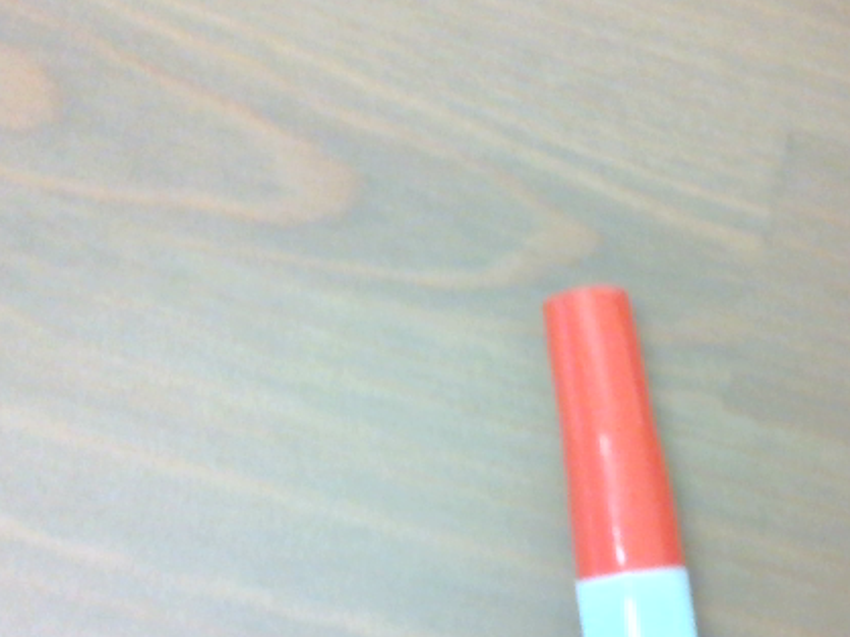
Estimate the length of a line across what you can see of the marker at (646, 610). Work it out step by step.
Real size: about 1.5 cm
Opposite edges: (583, 621), (689, 603)
Size in pixels = sqrt((689 - 583)^2 + (621 - 603)^2) = 108 px
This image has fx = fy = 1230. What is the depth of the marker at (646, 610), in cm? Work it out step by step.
Distance from the camera = focal length * real size / size in pixels = 1230 * 1.5 / 108 = 17.1 cm
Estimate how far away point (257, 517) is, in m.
0.182
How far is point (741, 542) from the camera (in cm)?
18.7
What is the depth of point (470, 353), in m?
0.188
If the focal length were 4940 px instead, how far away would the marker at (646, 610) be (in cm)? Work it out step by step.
Distance from the camera = focal length * real size / size in pixels = 4940 * 1.5 / 108 = 68.6 cm
